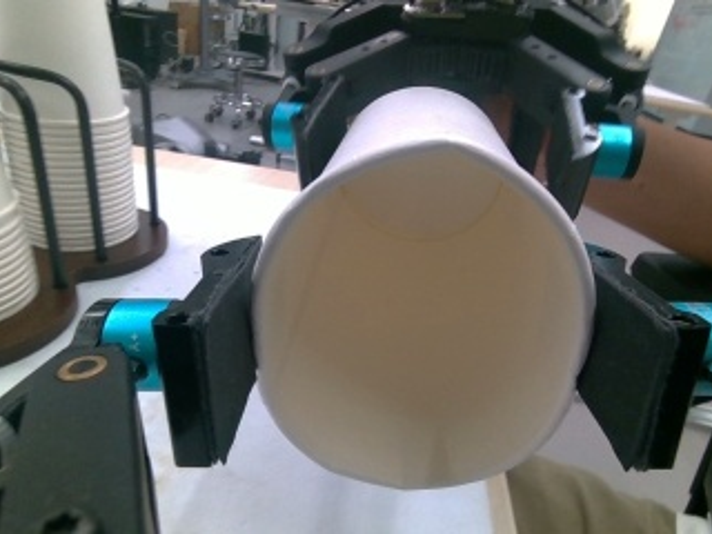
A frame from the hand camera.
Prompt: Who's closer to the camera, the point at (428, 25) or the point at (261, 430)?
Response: The point at (428, 25).

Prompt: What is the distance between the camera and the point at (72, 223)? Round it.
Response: 32 centimeters.

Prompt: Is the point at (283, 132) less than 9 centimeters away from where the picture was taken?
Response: No.

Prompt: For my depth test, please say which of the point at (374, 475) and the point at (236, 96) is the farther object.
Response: The point at (236, 96).

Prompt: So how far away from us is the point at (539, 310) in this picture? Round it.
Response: 10 centimeters.

